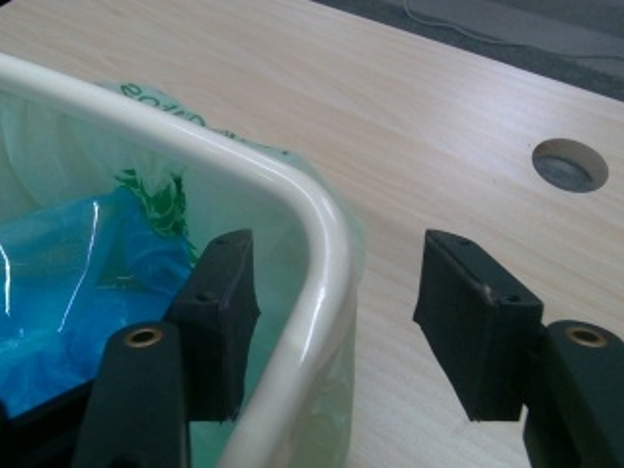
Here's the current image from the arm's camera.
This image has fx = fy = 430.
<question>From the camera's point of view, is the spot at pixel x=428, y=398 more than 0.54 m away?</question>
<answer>nope</answer>
